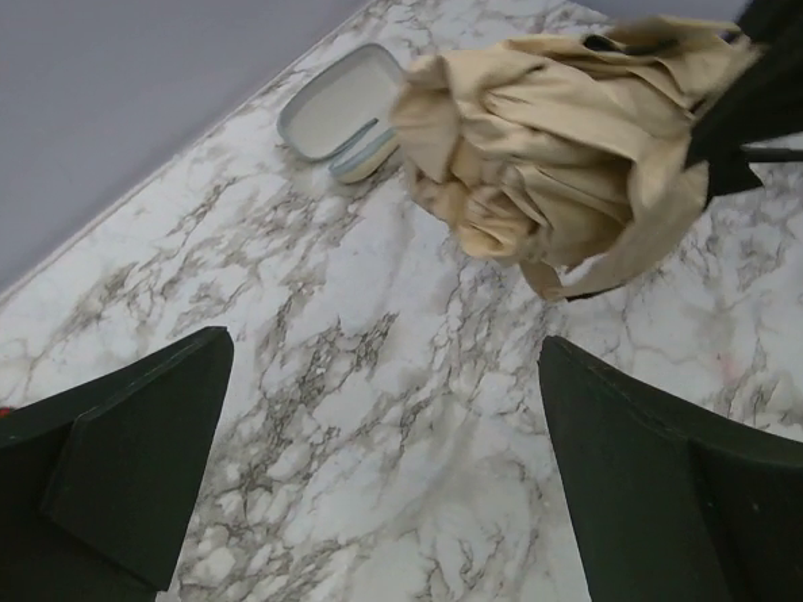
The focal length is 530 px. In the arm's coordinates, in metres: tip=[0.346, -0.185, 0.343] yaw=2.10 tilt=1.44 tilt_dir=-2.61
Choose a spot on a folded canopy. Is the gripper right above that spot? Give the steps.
Folded canopy: pixel (561, 156)
Where the gripper would land: (408, 525)
Gap right in the picture ≈ 0.063 m
Gap up in the picture ≈ 0.074 m
Picture right, in the arm's axes = (cos(yaw), sin(yaw)) = (cos(2.10), sin(2.10)) = (-0.505, 0.863)
Picture up, in the arm's axes = (-sin(yaw), cos(yaw)) = (-0.863, -0.505)
Move = gap right × picture right + gap up × picture up = 0.063 × (-0.505, 0.863) + 0.074 × (-0.863, -0.505) = (-0.096, 0.017) m
New position = tip + move = (0.346, -0.185) + (-0.096, 0.017) = (0.250, -0.168) m
Length of the move = √((-0.096)² + 0.017²) = 0.097 m
Lined up (within 0.02 m)? 0.097 ≥ 0.02, so no
